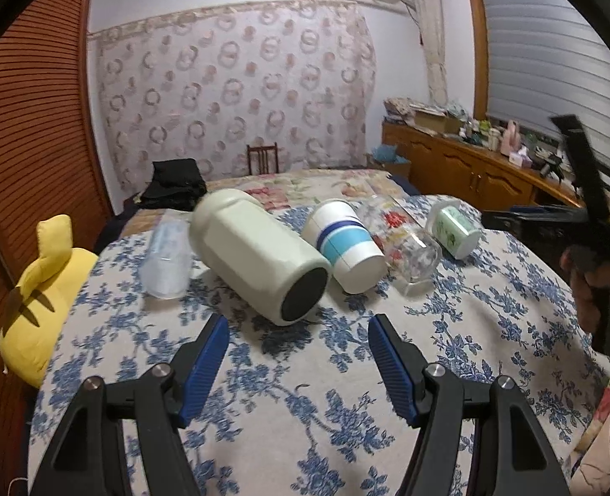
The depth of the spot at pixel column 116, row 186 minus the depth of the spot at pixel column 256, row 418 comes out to 155 cm.
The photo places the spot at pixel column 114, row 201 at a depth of 170 cm.
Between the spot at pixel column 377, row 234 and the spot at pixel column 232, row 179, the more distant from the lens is the spot at pixel column 232, row 179.
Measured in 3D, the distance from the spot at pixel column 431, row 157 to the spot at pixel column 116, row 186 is 247 cm.
